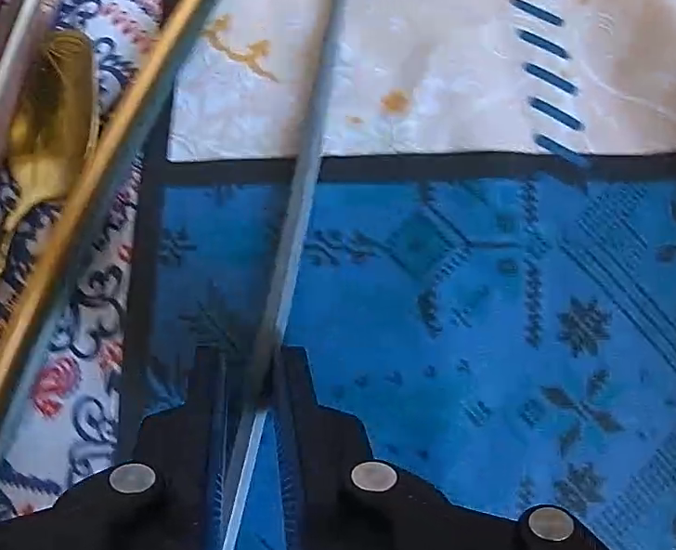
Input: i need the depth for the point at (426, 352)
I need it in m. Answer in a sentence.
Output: The distance between the lens and the point at (426, 352) is 0.127 m.
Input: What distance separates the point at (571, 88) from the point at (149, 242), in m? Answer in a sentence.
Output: Between the point at (571, 88) and the point at (149, 242), the distance is 0.116 m.
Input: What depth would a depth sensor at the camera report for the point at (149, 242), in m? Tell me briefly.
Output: The point at (149, 242) sits 0.139 m from the camera.
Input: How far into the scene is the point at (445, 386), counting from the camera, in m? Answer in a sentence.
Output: Along the camera's viewing axis, the point at (445, 386) is 0.126 m out.
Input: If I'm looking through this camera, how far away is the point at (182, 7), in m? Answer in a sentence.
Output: The camera's distance to the point at (182, 7) comes out to 0.145 m.
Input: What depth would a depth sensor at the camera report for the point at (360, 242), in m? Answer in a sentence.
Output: From where the picture was taken, the point at (360, 242) is about 0.133 m away.
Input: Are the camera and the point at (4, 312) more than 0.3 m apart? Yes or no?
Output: No.
